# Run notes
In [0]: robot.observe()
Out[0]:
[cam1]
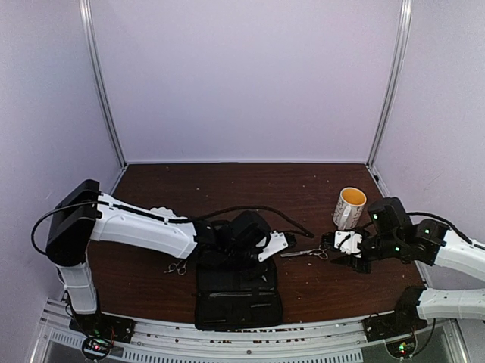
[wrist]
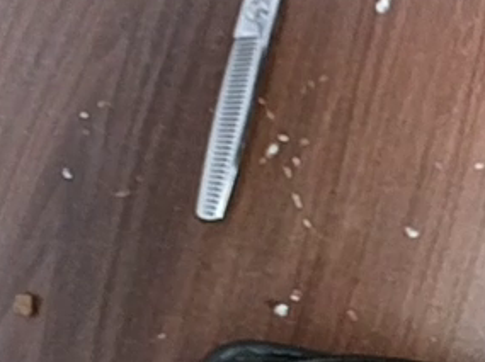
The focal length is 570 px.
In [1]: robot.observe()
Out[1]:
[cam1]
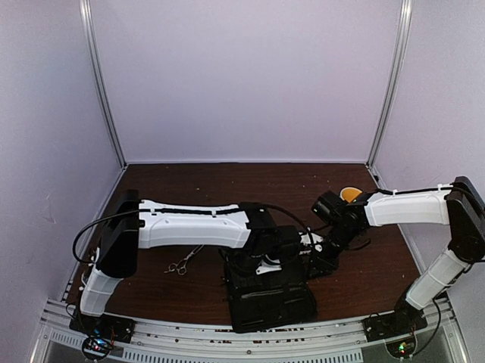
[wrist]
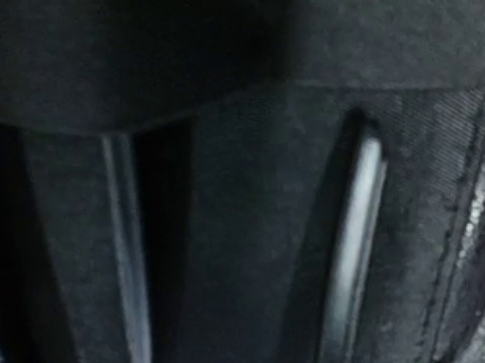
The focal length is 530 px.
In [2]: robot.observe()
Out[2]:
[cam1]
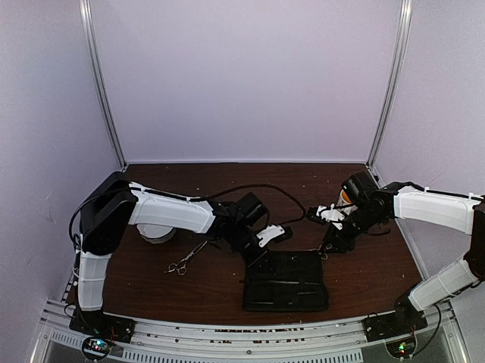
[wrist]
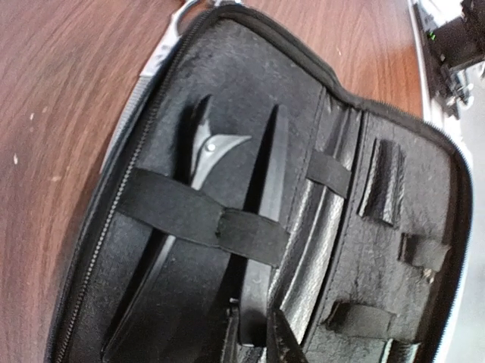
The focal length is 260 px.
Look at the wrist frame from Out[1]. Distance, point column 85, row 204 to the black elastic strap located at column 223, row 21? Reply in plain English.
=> About 0.034 m, straight-line.
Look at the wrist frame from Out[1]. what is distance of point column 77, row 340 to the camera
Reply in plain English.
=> Depth: 0.089 m.
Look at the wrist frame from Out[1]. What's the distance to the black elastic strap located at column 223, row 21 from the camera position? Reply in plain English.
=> Looks like 0.060 m.
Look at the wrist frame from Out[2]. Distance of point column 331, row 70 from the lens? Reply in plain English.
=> The depth is 0.142 m.
